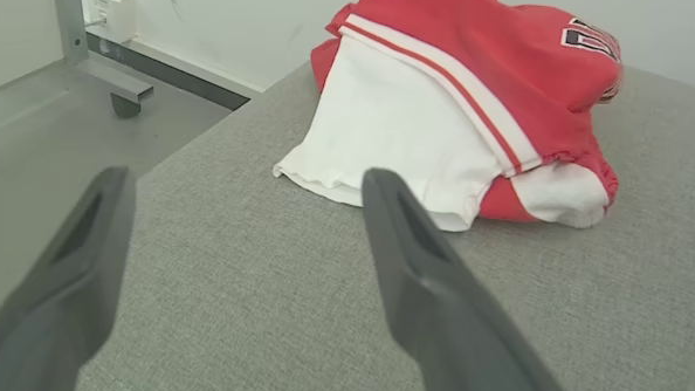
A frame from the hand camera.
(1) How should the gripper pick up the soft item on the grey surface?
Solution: Pinch a loose fold and lift gently.
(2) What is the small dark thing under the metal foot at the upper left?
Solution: It looks like a caster wheel on a metal frame.
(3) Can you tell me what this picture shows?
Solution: A robot's gripper fingers reach over a grey, fabric-like surface where a bunched pile of red and white cloth is lying.
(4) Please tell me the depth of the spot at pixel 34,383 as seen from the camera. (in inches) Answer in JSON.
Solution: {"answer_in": 2.4}
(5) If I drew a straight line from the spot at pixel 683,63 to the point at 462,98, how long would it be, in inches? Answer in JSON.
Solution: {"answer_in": 18.8}
